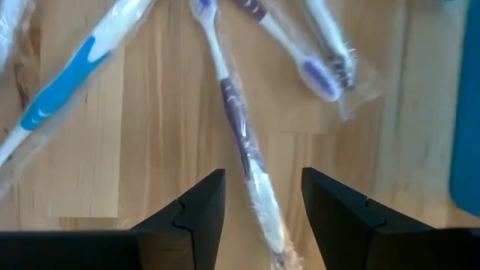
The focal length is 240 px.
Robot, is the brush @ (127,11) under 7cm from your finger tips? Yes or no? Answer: No
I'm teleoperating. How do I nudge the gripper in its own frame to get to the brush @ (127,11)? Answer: Left 7.4cm / up 7.3cm / forward 5.1cm
